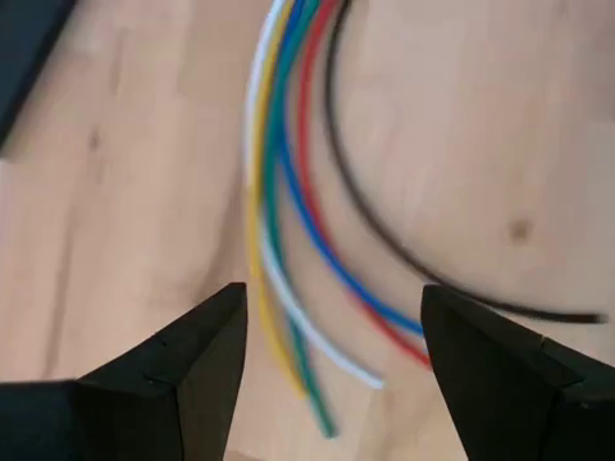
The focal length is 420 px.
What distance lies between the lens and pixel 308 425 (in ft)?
0.695

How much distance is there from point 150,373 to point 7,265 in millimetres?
216

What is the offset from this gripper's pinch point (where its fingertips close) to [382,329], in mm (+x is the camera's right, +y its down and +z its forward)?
(28, 29, 96)

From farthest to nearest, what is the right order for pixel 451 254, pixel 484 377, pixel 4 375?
pixel 4 375 → pixel 451 254 → pixel 484 377

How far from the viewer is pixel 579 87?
0.193m

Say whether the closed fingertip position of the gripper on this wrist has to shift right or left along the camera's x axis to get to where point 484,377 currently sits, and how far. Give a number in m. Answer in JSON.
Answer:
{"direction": "right", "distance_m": 0.024}

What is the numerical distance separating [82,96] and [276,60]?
0.104 metres

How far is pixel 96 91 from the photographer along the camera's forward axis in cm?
21.4

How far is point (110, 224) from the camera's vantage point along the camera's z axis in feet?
0.711

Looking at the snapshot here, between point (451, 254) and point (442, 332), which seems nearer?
point (442, 332)

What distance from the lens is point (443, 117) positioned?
0.651ft

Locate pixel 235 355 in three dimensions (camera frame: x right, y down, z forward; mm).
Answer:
(-16, 27, 90)

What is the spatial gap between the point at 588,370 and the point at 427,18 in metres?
0.182

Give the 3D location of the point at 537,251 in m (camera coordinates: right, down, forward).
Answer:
(0.109, 0.010, 0.198)

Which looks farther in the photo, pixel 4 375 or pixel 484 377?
pixel 4 375

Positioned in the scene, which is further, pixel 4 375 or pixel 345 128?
pixel 4 375

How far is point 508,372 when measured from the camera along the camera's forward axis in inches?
2.78

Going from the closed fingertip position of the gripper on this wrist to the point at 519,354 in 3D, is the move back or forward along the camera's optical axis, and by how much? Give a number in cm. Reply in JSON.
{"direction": "back", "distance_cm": 4.1}

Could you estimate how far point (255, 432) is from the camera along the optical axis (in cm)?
21.5

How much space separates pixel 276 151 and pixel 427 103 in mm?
76

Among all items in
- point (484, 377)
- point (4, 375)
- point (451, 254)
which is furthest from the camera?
point (4, 375)

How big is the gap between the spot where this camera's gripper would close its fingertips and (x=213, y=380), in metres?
0.044

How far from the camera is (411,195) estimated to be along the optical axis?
201 mm

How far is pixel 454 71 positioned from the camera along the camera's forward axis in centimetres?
19.7

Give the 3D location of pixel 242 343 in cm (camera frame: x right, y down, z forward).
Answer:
(-1.5, 2.7, 9.7)

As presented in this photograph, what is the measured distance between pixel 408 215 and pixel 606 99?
4.13 inches

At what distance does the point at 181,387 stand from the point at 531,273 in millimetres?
186
